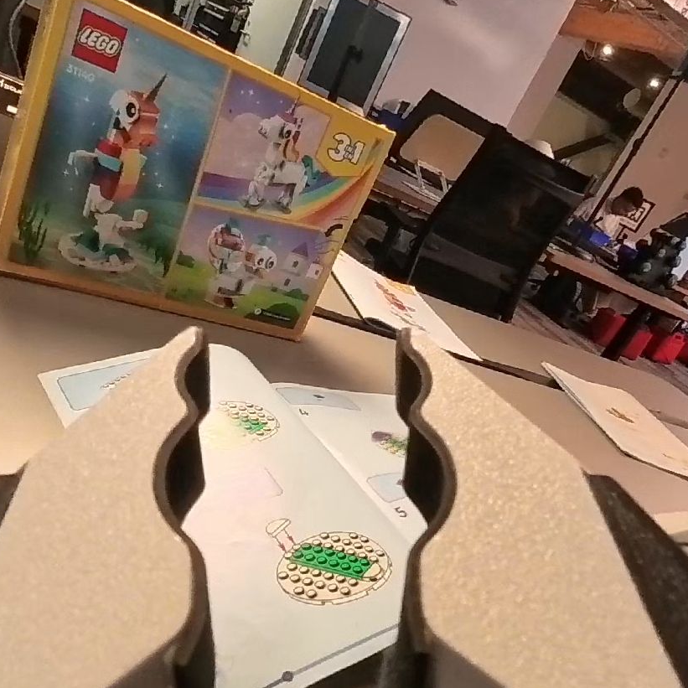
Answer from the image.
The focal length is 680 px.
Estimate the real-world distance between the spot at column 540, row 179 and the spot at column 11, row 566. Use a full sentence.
The 3D distance between the spot at column 540, row 179 and the spot at column 11, row 566 comes to 2386 millimetres.

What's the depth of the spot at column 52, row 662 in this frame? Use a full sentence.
The estimated depth of the spot at column 52, row 662 from the camera is 64 millimetres.

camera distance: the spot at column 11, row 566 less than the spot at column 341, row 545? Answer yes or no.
Yes

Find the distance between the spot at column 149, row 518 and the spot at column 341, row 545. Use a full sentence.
The direct distance between the spot at column 149, row 518 and the spot at column 341, row 545 works out to 165 millimetres.

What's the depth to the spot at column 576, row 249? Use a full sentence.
The range from the camera to the spot at column 576, row 249 is 3755 millimetres.

